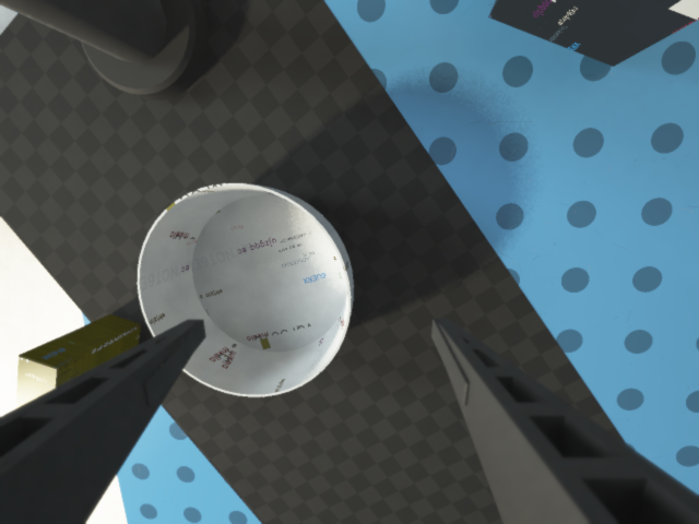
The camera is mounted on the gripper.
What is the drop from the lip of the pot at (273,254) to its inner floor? 5.3cm
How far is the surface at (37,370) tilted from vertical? 90°
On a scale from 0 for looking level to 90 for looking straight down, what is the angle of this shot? 76°
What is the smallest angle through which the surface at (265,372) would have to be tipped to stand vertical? 7°
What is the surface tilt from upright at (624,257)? 90°
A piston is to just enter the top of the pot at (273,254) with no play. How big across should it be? 14.5cm
